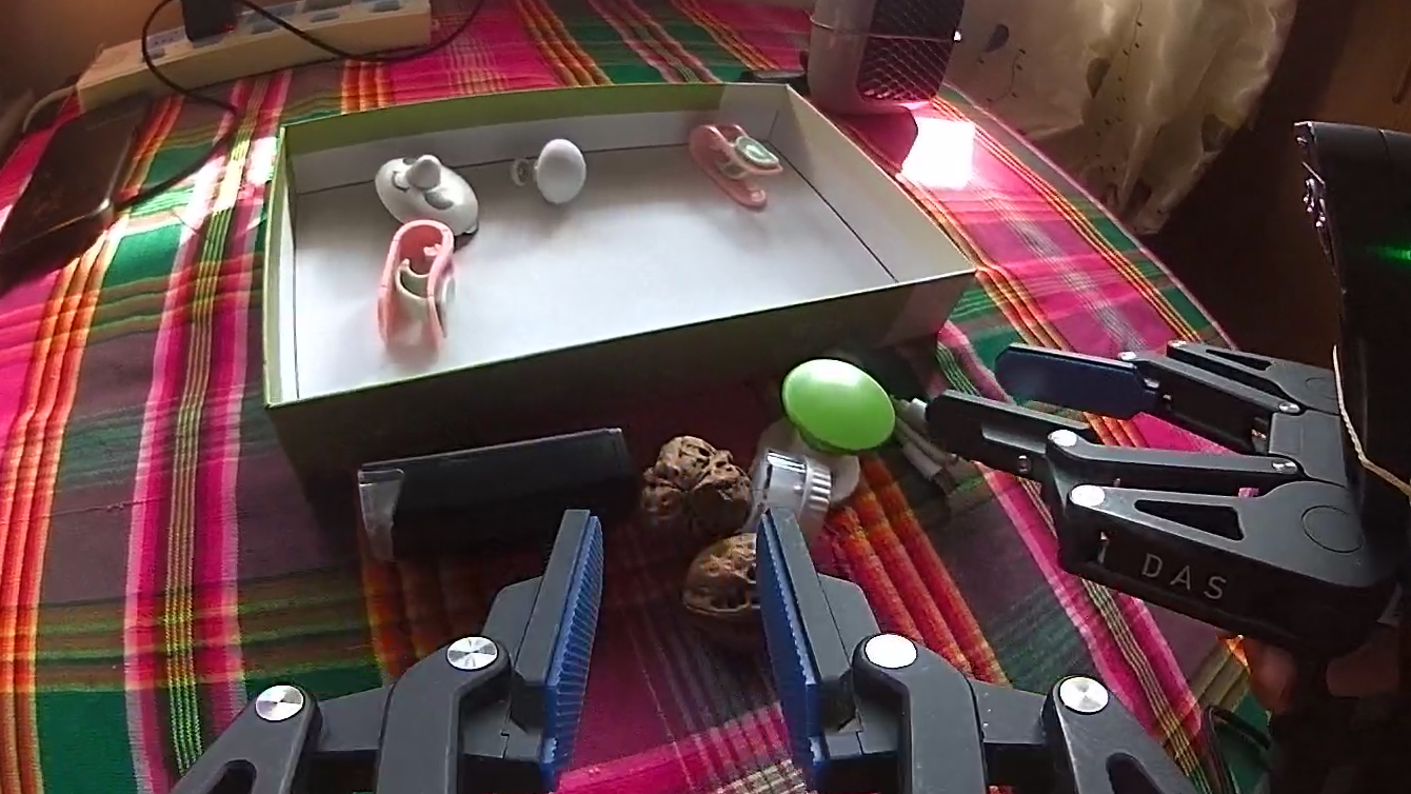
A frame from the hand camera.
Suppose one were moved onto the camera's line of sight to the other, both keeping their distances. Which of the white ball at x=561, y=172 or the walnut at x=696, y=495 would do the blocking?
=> the walnut
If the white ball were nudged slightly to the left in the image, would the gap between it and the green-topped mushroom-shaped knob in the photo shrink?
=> no
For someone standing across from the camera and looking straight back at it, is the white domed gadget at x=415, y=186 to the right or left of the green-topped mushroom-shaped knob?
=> right
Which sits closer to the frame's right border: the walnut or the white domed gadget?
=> the walnut
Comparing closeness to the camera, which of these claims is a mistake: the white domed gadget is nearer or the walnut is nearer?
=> the white domed gadget is nearer
